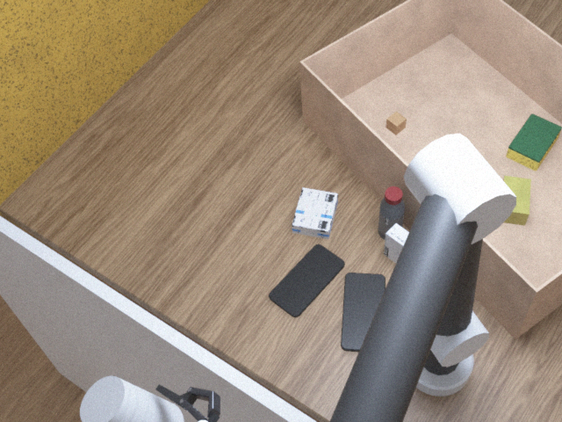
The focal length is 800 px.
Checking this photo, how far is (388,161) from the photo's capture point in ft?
4.540

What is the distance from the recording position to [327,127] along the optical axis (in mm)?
1534

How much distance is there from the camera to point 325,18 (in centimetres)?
177.7

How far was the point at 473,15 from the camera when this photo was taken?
64.10 inches

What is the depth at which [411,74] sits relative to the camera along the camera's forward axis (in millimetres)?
1668

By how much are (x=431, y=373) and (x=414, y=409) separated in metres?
0.064

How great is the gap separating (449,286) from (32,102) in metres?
0.974

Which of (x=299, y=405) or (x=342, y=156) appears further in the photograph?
(x=342, y=156)

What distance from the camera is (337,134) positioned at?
1507mm

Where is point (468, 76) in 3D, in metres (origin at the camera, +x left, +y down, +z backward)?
(-0.388, -0.277, -1.655)

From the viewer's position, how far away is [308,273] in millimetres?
1417

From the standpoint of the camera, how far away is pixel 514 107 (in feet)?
5.261

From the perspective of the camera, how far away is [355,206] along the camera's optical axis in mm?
1500

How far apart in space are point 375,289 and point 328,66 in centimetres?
44.5

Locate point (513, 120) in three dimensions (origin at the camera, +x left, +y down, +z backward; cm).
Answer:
(-46.1, -18.0, -158.7)

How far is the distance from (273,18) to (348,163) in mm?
443

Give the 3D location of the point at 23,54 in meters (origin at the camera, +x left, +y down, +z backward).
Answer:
(0.456, -0.276, -1.415)

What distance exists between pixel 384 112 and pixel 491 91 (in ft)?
0.739

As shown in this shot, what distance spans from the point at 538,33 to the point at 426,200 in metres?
0.791
